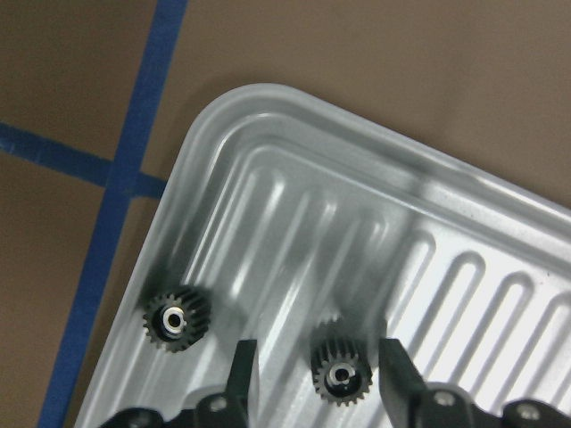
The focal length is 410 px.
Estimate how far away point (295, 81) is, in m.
0.146
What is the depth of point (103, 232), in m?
0.154
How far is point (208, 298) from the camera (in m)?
0.155
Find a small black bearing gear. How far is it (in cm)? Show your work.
Location: (177, 316)
Edges: (146, 331), (210, 307)
Size in pixels = √((210 - 146)² + (331 - 307)²) = 68 px
Actual size ≈ 2.3 cm
Depth = focal length · actual size / size in pixels = 410 · 2.3 / 68 = 13.9 cm
